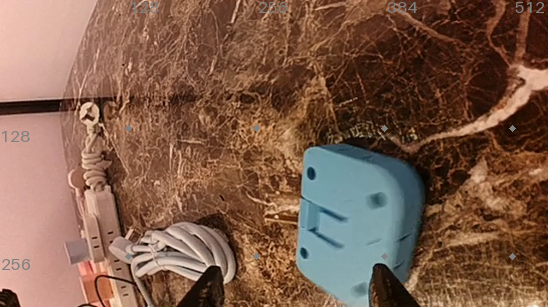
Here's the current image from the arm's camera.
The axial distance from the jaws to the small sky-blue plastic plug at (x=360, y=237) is 3.0 cm.
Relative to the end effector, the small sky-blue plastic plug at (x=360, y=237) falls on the right.
